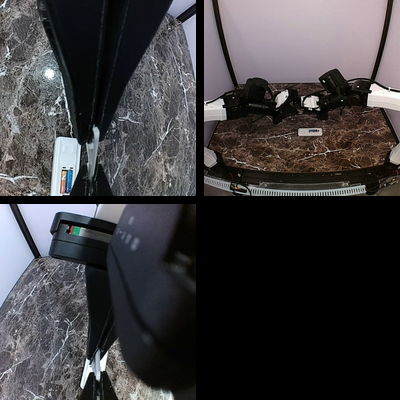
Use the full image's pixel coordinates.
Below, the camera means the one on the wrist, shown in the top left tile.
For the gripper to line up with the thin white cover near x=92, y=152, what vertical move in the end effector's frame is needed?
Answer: 0.024 metres up
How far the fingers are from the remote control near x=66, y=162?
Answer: 0.199 metres
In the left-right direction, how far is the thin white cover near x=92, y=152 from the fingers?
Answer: 0.001 metres right
